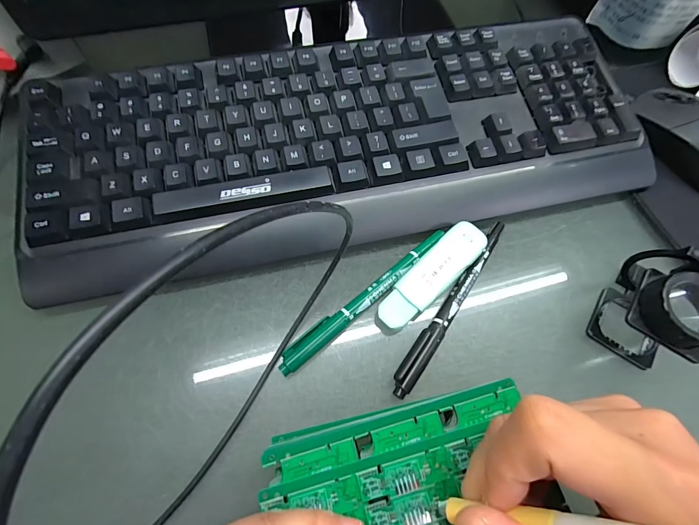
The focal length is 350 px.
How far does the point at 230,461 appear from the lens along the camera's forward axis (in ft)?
0.61

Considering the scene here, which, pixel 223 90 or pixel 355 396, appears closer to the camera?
pixel 355 396

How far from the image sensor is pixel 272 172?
225 mm

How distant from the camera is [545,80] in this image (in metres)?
0.27

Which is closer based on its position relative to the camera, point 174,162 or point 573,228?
point 174,162

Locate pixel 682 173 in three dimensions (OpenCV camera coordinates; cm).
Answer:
(26.1, -7.0, 27.5)

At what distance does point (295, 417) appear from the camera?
0.20 meters

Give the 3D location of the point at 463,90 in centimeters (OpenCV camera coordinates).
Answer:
(8.5, -12.9, 26.0)

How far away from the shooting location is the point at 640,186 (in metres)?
0.27

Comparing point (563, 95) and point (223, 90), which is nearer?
point (223, 90)

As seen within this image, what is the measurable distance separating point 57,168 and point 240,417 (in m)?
0.19

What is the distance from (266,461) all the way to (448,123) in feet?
0.79

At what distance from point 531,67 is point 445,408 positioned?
262 millimetres

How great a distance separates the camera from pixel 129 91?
0.23 meters

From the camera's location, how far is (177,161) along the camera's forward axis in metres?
0.22

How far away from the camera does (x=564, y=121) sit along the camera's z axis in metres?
0.26

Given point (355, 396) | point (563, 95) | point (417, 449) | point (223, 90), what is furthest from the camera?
point (563, 95)

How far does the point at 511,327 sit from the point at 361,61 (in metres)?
0.22

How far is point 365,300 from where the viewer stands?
216 mm

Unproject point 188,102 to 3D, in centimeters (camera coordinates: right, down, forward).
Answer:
(-11.1, -11.0, 23.4)

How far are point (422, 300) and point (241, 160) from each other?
0.15m

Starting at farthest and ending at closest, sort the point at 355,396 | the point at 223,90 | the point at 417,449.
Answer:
the point at 223,90 > the point at 355,396 > the point at 417,449

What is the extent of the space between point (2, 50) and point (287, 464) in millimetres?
338
